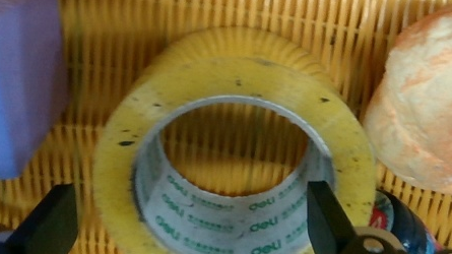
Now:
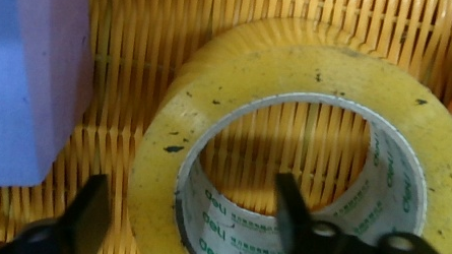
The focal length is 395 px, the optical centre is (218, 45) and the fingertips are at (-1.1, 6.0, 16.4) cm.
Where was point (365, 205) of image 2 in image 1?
[302, 185]
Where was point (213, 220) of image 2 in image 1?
[173, 201]
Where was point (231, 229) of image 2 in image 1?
[189, 207]
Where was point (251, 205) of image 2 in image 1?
[211, 187]
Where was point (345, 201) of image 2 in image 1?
[290, 182]
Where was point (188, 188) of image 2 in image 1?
[146, 175]
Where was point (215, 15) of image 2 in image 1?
[169, 26]
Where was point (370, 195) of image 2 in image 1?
[306, 176]
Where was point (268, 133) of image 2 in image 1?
[221, 124]
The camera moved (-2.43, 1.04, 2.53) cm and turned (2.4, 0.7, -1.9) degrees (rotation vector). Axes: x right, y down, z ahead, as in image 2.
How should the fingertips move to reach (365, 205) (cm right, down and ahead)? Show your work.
In image 1: (302, 185)
Lens distortion: small
With the camera's turn undone = (302, 185) rotated by (-2.4, -0.7, 1.9) degrees = (293, 206)
Disparity in x = 293 - 365 = -72 px
Pixels from centre = 293 - 218 = 75 px
Depth = (focal length * move right - pixels from centre * move ahead) / disparity = (395 * (-2.43) - 75 * 2.53) / (-72) = (-959.85 - 189.75) / (-72) = -1149.6 / (-72) = 16.0 cm
Right of the camera = (x - centre x) * depth / focal length = (365 - 218) * 16.0 / 395 = 6.0 cm
Down from the camera = (y - centre y) * depth / focal length = (205 - 45) * 16.0 / 395 = 6.5 cm
Offset = (right, down, depth) - fingertips = (6.0, 6.5, 16.0) - (-1.1, 6.0, 16.4) = (7.1, 0.5, -0.4) cm
Between the fingers? no
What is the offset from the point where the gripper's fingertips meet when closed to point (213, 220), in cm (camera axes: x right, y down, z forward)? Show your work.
In image 1: (173, 201)
Lens distortion: small
With the camera's turn undone = (173, 201) rotated by (-2.4, -0.7, 1.9) degrees = (162, 219)
Disparity in x = 162 - 213 = -51 px
Pixels from centre = 162 - 218 = -56 px
Depth = (focal length * move right - pixels from centre * move ahead) / disparity = (395 * (-2.43) - (-56) * 2.53) / (-51) = (-959.85 - (-141.68)) / (-51) = -818.17 / (-51) = 16.0 cm
Right of the camera = (x - centre x) * depth / focal length = (213 - 218) * 16.0 / 395 = -0.2 cm
Down from the camera = (y - centre y) * depth / focal length = (220 - 45) * 16.0 / 395 = 7.1 cm
Offset = (right, down, depth) - fingertips = (-0.2, 7.1, 16.0) - (-1.1, 6.0, 16.4) = (0.9, 1.1, -0.4) cm
Between the fingers? maybe
